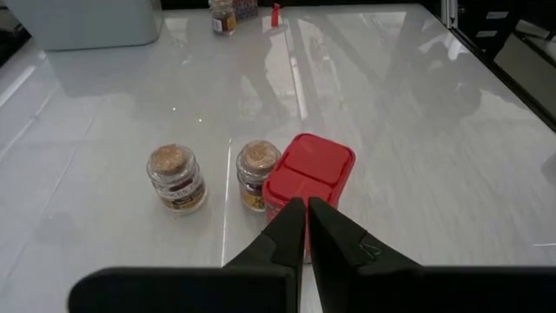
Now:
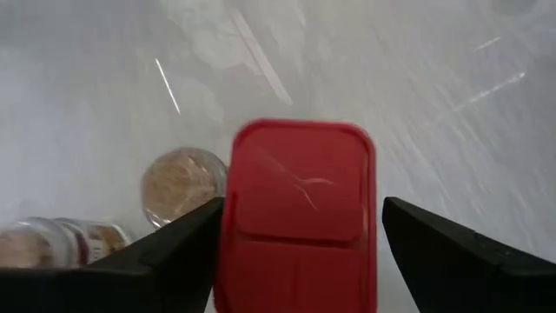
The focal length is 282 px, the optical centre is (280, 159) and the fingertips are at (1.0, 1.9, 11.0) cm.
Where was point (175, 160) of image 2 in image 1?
[262, 143]
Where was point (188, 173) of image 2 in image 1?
[266, 149]
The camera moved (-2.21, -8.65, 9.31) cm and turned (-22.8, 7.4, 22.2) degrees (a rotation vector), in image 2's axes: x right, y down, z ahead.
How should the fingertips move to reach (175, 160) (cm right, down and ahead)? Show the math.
Same point in image 1: (262, 143)
Lens distortion: small
Corrected for the turn = (262, 143) rotated by (22.8, -7.4, -22.2) degrees = (193, 40)
Parallax in y = 40 - 160 = -120 px
Pixels from centre = 40 - 159 = -119 px
Depth = (focal length · move down - pixels from centre · move ahead) / parallax = (282 · (-8.65) - (-119) · 9.31) / (-120) = (-2439.3 - (-1107.89)) / (-120) = -1331.41 / (-120) = 11.1 cm
Right of the camera = (x - centre x) · depth / focal length = (175 - 280) · 11.1 / 282 = -4.1 cm
Down from the camera = (y - centre y) · depth / focal length = (160 - 159) · 11.1 / 282 = 0.0 cm
From the fingertips = (right, down, depth) - fingertips = (-4.1, 0.0, 11.1) - (1.0, 1.9, 11.0) = (-5.1, -1.9, 0.1) cm
Is that point where the fingertips would close? no
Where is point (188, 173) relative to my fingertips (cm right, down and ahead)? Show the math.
Same point in image 1: (266, 149)
Lens distortion: small
Corrected for the turn = (266, 149) rotated by (22.8, -7.4, -22.2) degrees = (200, 45)
Parallax in y = 45 - 173 = -128 px
Pixels from centre = 45 - 159 = -114 px
Depth = (focal length · move down - pixels from centre · move ahead) / parallax = (282 · (-8.65) - (-114) · 9.31) / (-128) = (-2439.3 - (-1061.34)) / (-128) = -1377.96 / (-128) = 10.8 cm
Right of the camera = (x - centre x) · depth / focal length = (188 - 280) · 10.8 / 282 = -3.5 cm
Down from the camera = (y - centre y) · depth / focal length = (173 - 159) · 10.8 / 282 = 0.5 cm
From the fingertips = (right, down, depth) - fingertips = (-3.5, 0.5, 10.8) - (1.0, 1.9, 11.0) = (-4.5, -1.4, -0.2) cm
Is that point where the fingertips would close? maybe
